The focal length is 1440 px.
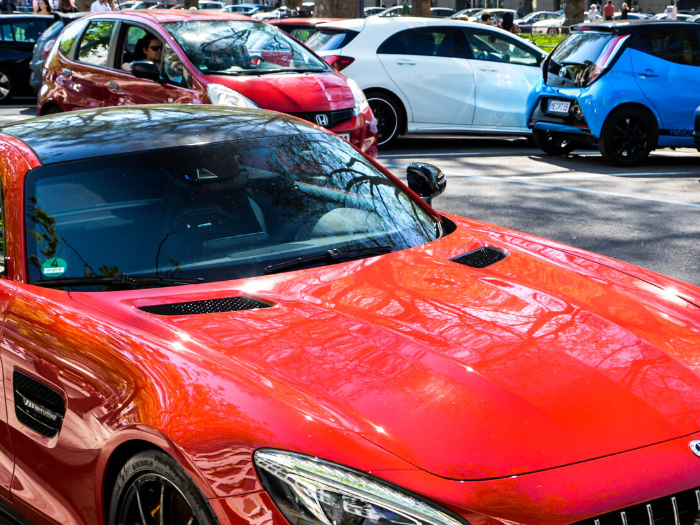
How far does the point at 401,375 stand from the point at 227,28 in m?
12.1

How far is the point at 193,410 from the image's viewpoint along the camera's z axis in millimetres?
3595

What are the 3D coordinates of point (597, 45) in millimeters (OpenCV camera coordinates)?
(2797, -2444, 16379)

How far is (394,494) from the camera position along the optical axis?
3.22 metres

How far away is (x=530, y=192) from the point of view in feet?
44.3

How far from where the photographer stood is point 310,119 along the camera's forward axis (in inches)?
568

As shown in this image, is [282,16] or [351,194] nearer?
[351,194]

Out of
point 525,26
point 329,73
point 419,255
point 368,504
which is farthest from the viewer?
point 525,26

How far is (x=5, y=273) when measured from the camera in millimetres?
4611

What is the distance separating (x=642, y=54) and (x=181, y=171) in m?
12.2

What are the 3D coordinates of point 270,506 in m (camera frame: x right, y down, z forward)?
(-0.18, 0.56, 3.31)

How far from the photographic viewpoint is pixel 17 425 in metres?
4.43

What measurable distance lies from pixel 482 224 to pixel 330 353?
5.62ft

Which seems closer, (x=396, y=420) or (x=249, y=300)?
(x=396, y=420)

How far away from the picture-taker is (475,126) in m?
18.1

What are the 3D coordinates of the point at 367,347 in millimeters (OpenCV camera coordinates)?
(47, 226, 3827)

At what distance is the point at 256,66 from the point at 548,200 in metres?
3.72

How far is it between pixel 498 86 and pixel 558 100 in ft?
5.38

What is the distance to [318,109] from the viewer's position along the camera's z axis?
565 inches

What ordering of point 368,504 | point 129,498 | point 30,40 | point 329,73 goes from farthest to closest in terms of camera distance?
1. point 30,40
2. point 329,73
3. point 129,498
4. point 368,504

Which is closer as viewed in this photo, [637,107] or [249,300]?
[249,300]

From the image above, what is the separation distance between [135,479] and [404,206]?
1.76m

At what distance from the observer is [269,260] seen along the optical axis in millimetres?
4565
